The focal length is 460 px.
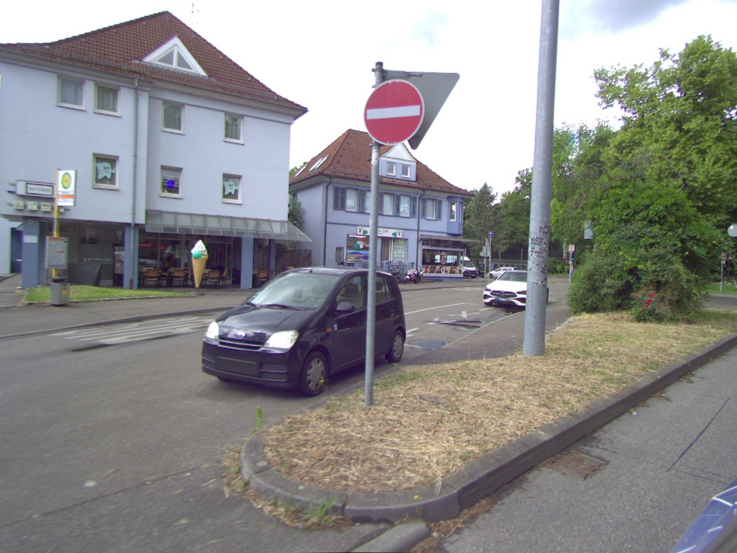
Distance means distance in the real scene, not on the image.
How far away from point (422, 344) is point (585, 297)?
6.81 m

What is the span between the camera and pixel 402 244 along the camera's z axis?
36.5 m

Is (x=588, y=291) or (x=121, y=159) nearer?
(x=588, y=291)

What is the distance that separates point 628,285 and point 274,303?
10757mm

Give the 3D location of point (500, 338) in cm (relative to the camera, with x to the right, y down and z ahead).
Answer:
(258, 117, 904)

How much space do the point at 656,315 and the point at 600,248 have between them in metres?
2.40

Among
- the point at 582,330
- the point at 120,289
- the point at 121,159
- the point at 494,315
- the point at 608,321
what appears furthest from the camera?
the point at 121,159

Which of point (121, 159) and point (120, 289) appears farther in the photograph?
point (121, 159)

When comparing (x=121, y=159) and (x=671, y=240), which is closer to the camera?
(x=671, y=240)

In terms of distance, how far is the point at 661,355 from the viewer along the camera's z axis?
721 cm

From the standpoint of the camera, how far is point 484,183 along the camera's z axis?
69.3m

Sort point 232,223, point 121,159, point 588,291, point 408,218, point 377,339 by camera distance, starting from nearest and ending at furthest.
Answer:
point 377,339 < point 588,291 < point 121,159 < point 232,223 < point 408,218

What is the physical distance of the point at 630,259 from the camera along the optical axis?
12.0m

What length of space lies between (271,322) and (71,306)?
9932 mm

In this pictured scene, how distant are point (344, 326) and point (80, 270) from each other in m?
16.4

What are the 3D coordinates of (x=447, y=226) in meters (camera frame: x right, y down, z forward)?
(6.50, -3.99, 38.22)

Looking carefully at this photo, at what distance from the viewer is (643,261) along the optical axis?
11.8 m

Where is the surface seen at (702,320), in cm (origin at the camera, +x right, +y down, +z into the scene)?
(818, 104, 1138)

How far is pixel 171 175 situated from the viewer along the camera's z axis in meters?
24.2

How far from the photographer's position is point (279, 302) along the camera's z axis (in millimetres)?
5667

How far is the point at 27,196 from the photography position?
17387 mm

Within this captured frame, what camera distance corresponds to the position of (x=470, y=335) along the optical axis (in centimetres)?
971

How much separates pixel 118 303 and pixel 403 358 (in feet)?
85.8
